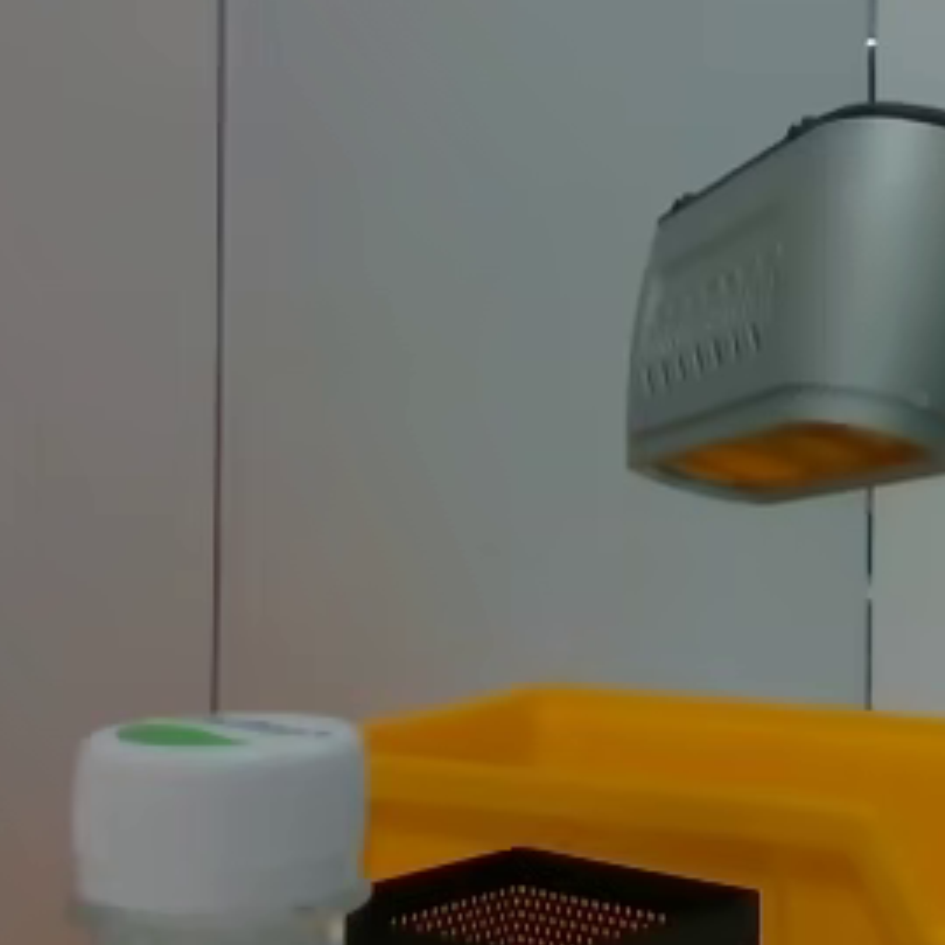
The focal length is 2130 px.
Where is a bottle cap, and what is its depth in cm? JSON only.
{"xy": [225, 817], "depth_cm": 22.9}
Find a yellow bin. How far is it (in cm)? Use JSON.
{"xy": [925, 939], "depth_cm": 49.2}
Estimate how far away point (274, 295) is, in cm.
65.6
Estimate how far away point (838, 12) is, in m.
0.959
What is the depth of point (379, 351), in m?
0.696
